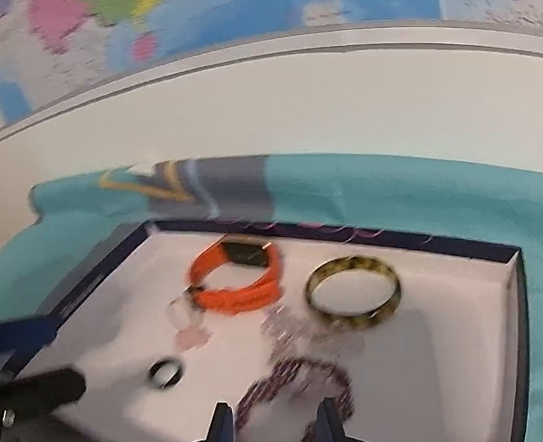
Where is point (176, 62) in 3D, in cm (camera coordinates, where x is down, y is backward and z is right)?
(-16.0, -36.4, -9.1)

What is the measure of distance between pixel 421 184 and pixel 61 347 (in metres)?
0.301

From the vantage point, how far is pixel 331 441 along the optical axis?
0.091 metres

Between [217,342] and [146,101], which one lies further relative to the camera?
[146,101]

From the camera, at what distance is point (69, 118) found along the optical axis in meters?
0.474

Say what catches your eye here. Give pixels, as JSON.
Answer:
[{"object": "maroon bracelet", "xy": [289, 379]}]

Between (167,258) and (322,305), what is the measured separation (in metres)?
0.154

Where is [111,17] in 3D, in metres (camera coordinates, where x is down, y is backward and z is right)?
(-0.227, -0.361, -0.164)

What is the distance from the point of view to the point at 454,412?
6.25 inches

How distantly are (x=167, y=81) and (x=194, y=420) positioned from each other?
12.72 inches

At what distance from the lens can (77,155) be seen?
1.659 feet

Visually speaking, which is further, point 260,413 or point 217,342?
point 217,342

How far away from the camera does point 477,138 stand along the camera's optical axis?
277 millimetres

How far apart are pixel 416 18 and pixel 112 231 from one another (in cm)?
36.8

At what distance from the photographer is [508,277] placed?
21.7cm

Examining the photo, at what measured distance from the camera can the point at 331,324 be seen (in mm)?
219

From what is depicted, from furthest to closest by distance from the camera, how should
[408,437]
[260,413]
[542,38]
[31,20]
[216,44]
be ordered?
1. [31,20]
2. [216,44]
3. [542,38]
4. [260,413]
5. [408,437]

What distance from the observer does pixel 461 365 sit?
180 mm
